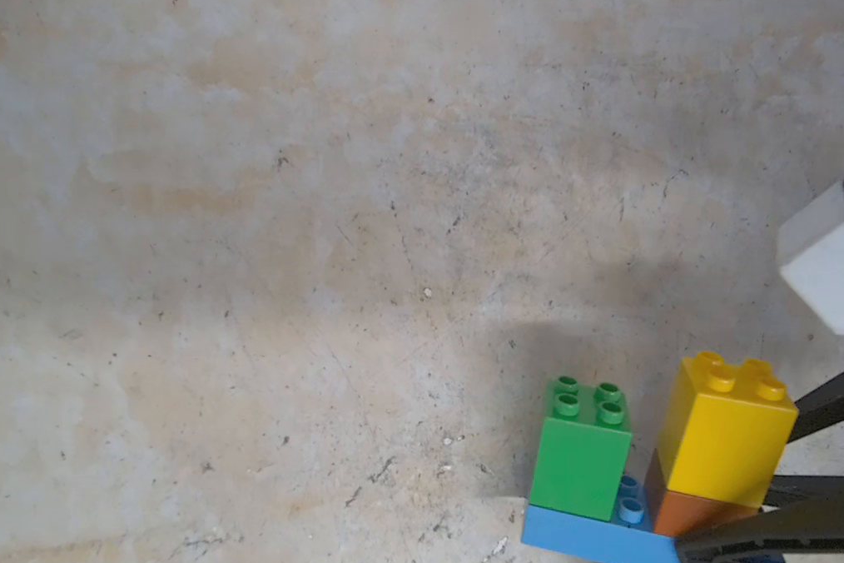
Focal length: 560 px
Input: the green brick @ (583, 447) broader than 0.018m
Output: yes
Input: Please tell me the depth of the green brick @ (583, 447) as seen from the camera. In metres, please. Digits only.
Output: 0.191
